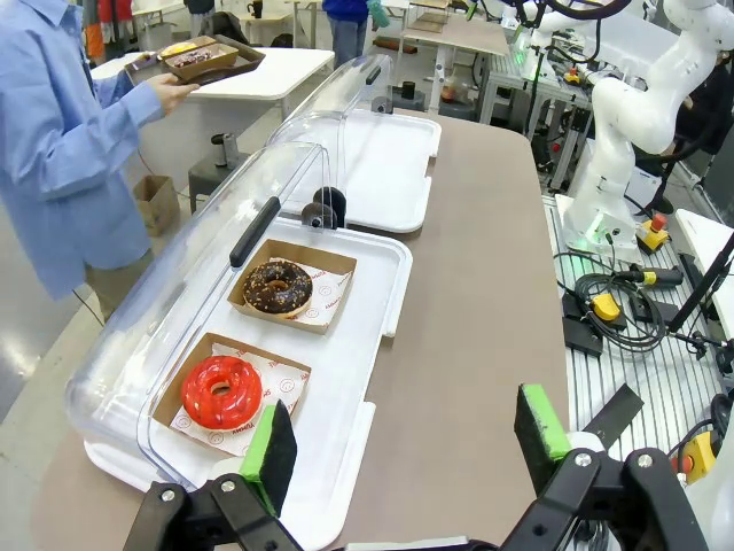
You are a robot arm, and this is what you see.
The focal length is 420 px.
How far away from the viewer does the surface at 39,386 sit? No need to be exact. About 48 inches.
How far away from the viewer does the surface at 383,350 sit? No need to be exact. About 22 inches.
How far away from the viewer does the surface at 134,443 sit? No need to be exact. About 12 inches.
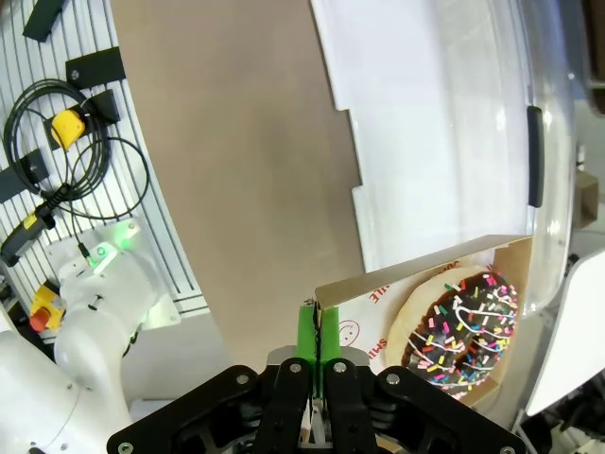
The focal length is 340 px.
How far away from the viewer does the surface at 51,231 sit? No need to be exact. About 22 inches.
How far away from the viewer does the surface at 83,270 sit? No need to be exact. About 22 inches.
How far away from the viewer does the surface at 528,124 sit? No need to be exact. About 10 inches.
